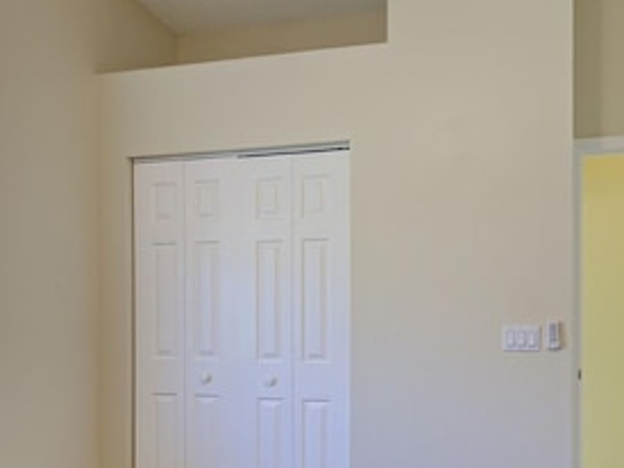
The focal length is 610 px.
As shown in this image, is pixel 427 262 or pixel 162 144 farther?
pixel 162 144

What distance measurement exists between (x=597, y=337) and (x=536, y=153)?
5.93 feet

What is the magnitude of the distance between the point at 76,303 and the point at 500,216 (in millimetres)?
2174

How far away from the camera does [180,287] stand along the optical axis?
3.30 meters

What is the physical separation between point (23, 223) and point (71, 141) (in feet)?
1.78

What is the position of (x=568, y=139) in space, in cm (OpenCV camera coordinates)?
(114, -41, 262)

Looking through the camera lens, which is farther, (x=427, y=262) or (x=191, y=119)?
(x=191, y=119)

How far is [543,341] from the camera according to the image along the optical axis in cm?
253

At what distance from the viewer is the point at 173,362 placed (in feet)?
10.7

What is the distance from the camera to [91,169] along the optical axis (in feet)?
11.4

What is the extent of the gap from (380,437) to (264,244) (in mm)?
1128

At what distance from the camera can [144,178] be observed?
3.46 m

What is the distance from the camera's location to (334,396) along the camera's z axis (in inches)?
115

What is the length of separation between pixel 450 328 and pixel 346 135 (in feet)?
3.46

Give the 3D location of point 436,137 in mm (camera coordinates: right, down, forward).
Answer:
(597, -432, 2851)

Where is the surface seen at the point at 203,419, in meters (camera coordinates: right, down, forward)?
(-0.55, 0.98, 3.16)

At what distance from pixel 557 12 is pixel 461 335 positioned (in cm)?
150

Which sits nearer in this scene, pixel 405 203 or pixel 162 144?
pixel 405 203

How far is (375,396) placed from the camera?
2.78 m

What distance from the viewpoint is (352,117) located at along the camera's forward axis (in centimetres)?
302

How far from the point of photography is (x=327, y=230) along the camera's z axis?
3.05 m
